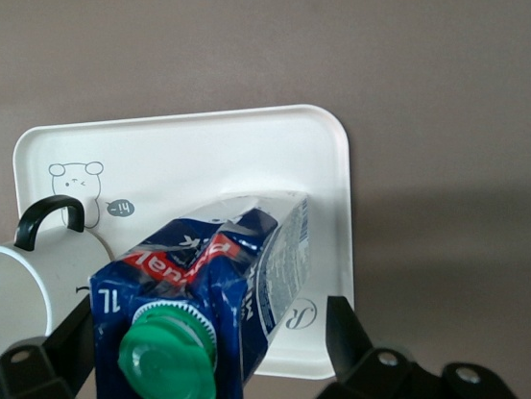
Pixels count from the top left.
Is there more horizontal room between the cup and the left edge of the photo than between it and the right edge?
No

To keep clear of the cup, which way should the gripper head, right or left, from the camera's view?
Right

